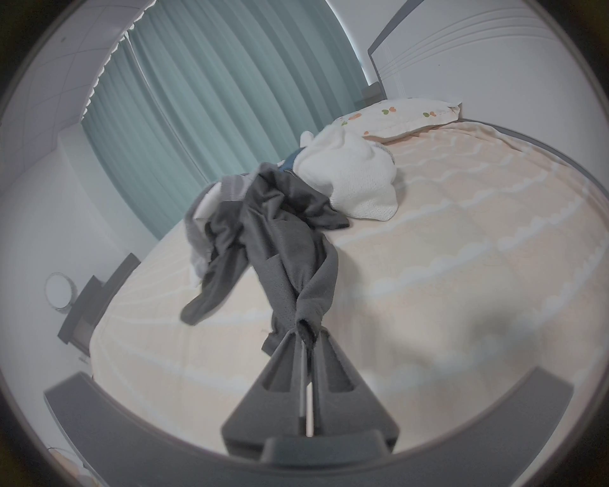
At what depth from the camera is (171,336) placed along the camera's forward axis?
0.670 feet

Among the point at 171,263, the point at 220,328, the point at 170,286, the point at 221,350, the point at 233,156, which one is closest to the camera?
the point at 221,350

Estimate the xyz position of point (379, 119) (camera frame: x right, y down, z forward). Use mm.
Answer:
(229, -376, 400)

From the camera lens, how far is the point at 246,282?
0.748 ft

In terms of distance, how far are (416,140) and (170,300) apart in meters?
0.740

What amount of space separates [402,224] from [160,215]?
2.754 m

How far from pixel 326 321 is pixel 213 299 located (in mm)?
167

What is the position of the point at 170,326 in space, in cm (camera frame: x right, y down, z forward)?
(-23.8, 14.8, 22.5)

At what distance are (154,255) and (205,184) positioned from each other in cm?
102.6

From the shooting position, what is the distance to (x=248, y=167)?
1.435 m

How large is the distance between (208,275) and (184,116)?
1782 millimetres

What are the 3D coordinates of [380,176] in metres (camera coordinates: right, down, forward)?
(0.093, -0.081, 0.180)

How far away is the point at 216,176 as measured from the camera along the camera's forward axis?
4.905 feet

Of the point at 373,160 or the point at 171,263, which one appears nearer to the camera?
the point at 373,160

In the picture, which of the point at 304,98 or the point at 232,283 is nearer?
the point at 232,283

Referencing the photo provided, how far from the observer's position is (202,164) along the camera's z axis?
4.637 feet

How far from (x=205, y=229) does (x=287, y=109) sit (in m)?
1.332

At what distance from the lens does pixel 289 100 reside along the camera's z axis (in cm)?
104.5

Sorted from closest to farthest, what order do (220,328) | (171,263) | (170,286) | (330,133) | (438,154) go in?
(220,328)
(330,133)
(438,154)
(170,286)
(171,263)

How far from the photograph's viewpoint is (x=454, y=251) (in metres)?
0.120

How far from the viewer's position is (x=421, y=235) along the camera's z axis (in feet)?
0.498

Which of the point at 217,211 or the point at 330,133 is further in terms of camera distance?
the point at 217,211

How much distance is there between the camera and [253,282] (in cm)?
22.1
